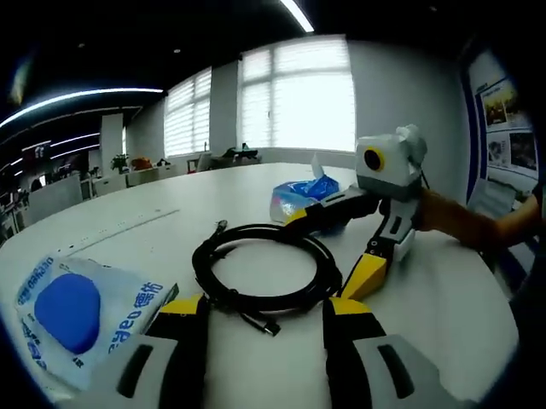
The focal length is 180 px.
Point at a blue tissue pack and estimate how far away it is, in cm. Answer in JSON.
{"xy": [299, 198], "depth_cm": 26.4}
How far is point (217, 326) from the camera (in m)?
0.105
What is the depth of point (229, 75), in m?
2.460
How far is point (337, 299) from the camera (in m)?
0.101
